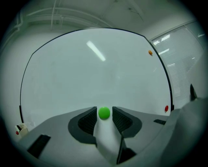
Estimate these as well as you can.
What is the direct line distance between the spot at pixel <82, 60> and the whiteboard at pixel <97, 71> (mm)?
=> Roughly 73 millimeters
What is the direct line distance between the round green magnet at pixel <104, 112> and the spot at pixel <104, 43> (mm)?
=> Roughly 255 millimeters
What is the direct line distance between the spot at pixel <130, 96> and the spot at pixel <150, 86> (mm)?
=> Roughly 97 millimeters
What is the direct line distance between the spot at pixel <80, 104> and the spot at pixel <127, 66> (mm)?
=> Roughly 187 millimeters
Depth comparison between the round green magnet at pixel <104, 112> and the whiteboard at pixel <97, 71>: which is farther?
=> The whiteboard
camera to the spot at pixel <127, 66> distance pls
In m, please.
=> Roughly 0.157 meters
